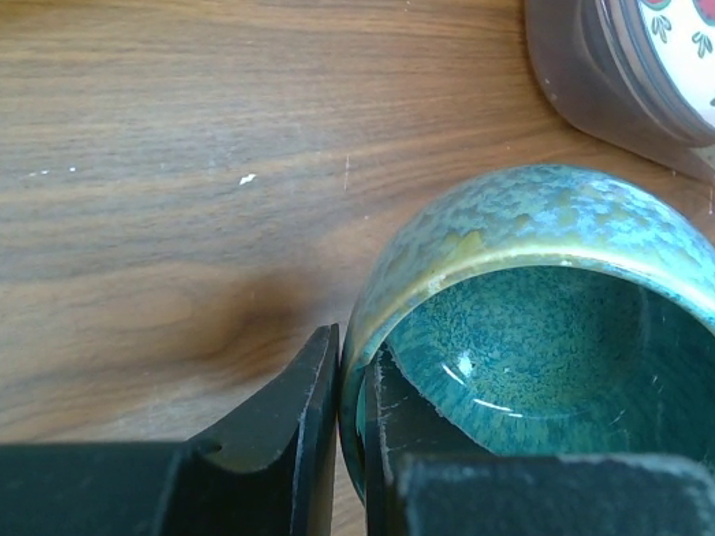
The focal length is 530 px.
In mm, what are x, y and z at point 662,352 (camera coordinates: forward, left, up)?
(146, -86, -24)

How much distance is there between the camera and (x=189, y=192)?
0.24 metres

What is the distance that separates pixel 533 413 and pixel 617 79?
233 millimetres

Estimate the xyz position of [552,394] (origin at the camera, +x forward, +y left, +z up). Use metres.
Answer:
(0.167, -0.062, -0.040)

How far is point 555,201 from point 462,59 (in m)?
0.24

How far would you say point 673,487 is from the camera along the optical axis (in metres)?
0.03

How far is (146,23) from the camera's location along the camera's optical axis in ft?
0.77

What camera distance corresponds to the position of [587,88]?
321mm

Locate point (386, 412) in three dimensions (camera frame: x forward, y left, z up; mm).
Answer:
(88, -5, -24)

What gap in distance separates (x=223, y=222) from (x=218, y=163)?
0.03 m

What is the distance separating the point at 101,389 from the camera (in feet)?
0.74

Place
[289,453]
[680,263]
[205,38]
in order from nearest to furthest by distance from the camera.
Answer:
[289,453] → [680,263] → [205,38]

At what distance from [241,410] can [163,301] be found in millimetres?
163

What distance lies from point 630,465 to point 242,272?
0.766ft

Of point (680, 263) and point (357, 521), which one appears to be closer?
point (680, 263)

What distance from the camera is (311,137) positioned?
273 millimetres

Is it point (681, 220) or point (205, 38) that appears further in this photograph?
point (205, 38)

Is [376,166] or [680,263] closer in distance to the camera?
[680,263]

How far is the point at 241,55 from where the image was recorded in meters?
0.26

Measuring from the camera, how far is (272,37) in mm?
263

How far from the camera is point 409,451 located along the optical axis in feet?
0.23

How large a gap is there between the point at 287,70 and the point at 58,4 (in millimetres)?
100

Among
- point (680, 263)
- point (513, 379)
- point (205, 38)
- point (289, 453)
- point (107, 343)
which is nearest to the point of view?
point (289, 453)
